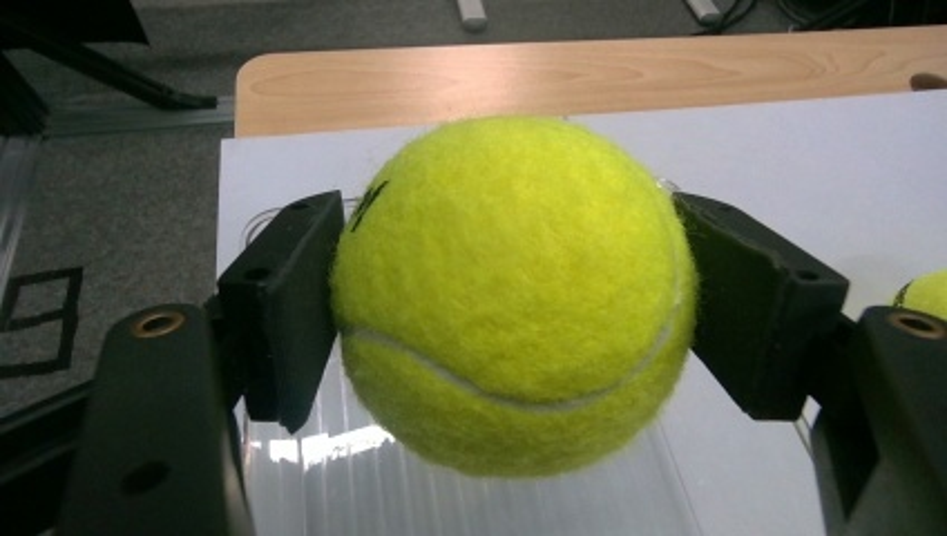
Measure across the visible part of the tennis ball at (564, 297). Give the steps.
Real span ~ 6.7 cm
Opposite edges: (333, 297), (693, 297)
Span in pixels = 693 - 333 = 360 px
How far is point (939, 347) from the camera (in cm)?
6.7
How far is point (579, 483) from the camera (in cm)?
19.4
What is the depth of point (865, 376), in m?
0.067
